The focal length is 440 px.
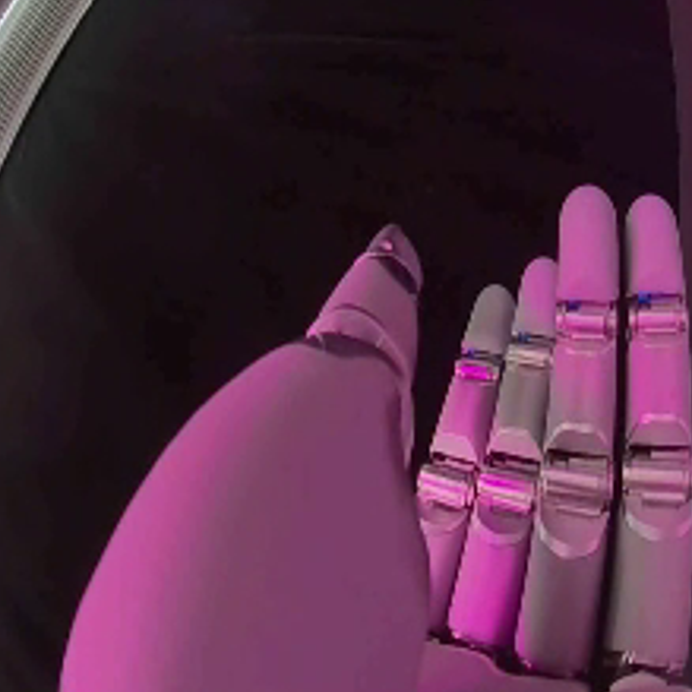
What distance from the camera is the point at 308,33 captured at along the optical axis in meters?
0.742

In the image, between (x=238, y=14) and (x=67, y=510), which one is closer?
(x=67, y=510)

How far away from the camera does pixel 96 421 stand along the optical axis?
637mm

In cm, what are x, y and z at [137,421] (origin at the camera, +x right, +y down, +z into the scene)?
(-32.3, 9.0, 61.7)

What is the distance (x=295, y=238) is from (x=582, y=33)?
572 mm

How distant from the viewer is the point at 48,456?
0.644 meters

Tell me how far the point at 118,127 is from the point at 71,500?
61.0cm

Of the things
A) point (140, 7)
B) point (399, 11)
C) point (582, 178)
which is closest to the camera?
point (582, 178)

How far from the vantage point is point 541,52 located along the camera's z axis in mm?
617

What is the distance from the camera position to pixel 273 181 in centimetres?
66.9

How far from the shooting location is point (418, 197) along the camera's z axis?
0.601m

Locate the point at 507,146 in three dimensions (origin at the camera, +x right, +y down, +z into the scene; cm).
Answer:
(23.5, -23.9, 58.8)

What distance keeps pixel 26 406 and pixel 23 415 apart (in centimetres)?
1.6

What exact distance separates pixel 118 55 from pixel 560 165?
0.999 metres

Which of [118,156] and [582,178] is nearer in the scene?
[582,178]

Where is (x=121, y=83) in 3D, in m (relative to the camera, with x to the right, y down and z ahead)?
(-0.515, -0.490, 0.855)

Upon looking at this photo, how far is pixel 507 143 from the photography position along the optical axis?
58.9cm

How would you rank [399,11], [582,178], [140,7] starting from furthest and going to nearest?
[140,7] → [399,11] → [582,178]

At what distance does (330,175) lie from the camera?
64.7 centimetres

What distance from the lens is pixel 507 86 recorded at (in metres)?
0.614

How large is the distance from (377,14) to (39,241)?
78.2 centimetres

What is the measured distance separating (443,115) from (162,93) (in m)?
0.575
